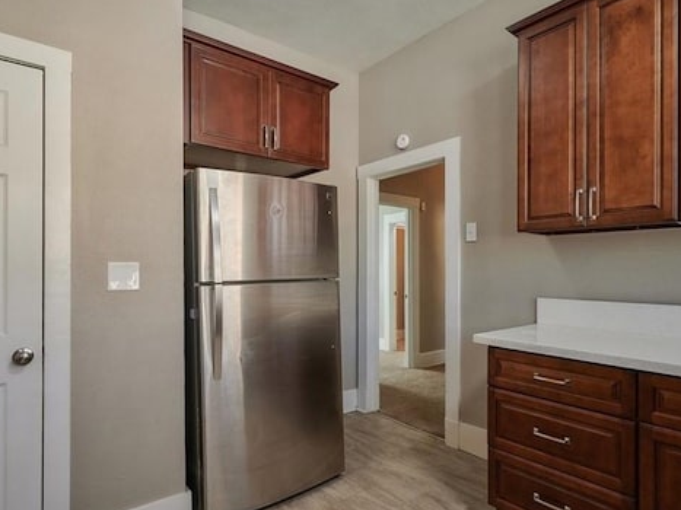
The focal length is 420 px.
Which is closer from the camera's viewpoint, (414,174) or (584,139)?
(584,139)

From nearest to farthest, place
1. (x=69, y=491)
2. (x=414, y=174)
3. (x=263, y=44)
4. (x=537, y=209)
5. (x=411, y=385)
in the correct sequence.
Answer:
(x=69, y=491) < (x=537, y=209) < (x=263, y=44) < (x=411, y=385) < (x=414, y=174)

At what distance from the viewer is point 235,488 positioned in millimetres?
1986

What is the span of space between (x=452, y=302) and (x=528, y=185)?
1.01 m

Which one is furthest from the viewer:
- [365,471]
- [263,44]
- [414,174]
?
[414,174]

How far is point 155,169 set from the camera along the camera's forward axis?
1.91 m

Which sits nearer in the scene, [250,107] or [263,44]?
[250,107]

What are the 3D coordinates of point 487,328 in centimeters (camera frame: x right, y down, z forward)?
(94, 47, 266)

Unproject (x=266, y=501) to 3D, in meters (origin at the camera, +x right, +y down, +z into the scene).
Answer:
(-0.37, 1.24, 2.08)

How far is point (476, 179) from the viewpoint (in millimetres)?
2761

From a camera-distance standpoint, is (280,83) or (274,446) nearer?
(274,446)

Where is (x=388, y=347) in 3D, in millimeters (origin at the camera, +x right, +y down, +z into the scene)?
(746, 1437, 6444)

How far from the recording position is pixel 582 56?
189 centimetres

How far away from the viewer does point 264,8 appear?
280cm

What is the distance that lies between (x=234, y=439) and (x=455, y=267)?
68.6 inches

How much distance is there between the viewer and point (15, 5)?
63.9 inches

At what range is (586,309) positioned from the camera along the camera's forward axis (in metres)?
2.15

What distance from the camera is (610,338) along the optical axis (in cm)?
184

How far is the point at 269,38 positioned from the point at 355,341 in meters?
2.49

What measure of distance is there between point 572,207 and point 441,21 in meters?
1.75

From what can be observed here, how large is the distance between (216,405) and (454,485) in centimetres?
139

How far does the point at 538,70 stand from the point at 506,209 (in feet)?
2.71

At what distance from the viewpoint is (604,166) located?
184cm
